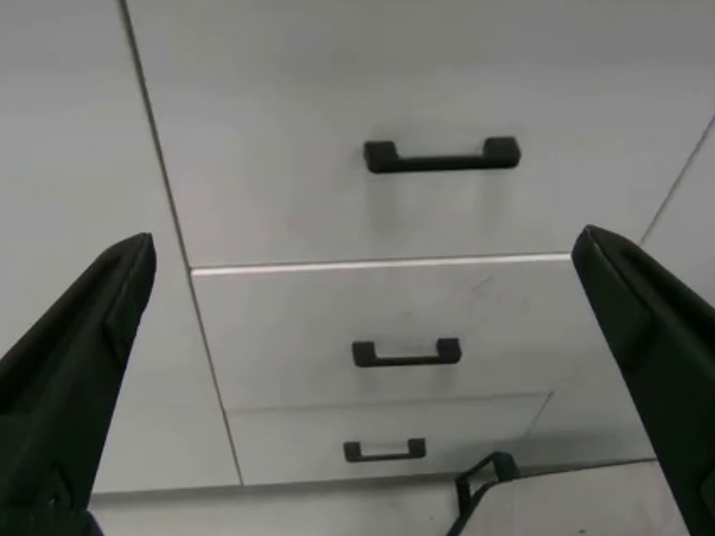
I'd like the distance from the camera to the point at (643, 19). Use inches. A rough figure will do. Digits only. 12
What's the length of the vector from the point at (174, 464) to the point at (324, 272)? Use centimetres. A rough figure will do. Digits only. 36
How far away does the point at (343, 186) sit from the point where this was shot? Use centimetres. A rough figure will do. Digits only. 35
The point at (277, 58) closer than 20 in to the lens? yes
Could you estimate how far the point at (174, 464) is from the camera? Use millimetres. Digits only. 621
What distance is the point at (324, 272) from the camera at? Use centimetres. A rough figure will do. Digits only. 41
